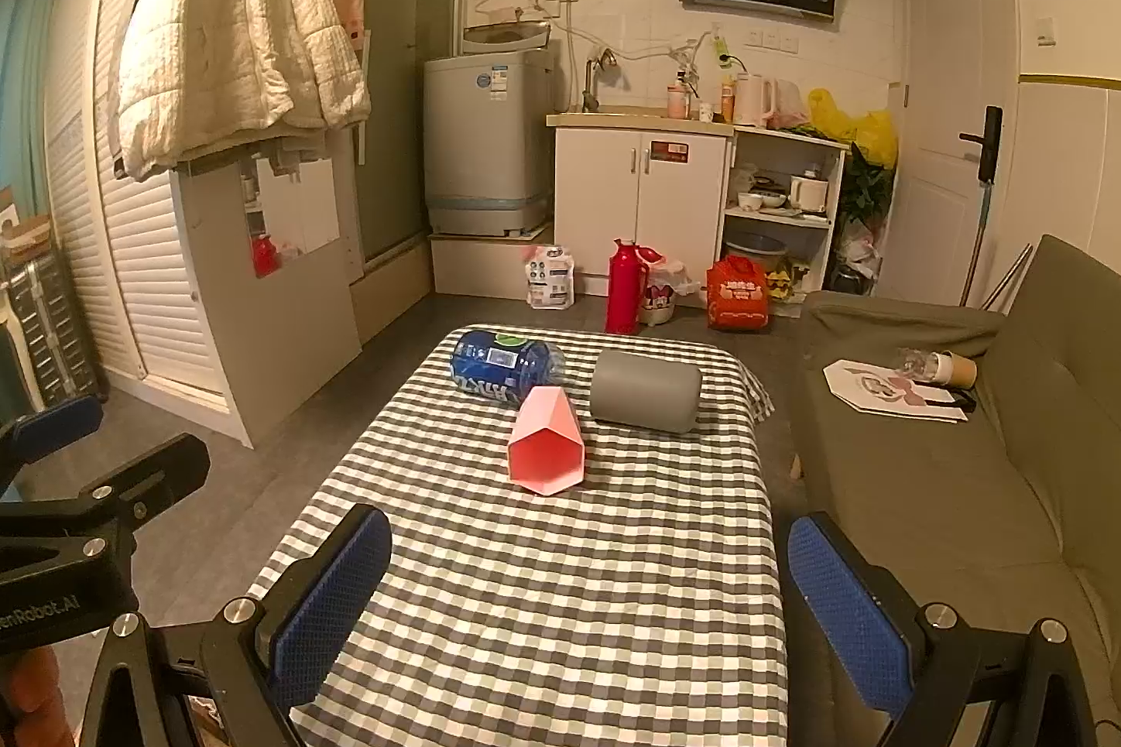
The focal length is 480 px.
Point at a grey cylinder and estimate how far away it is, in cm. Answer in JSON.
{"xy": [642, 392], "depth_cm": 45.0}
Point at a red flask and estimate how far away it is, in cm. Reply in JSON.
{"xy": [629, 272], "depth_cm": 165.2}
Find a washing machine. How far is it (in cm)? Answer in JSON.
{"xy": [487, 105], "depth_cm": 165.3}
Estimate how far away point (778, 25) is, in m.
1.645
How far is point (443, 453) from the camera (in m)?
0.439
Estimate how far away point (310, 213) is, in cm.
125.9
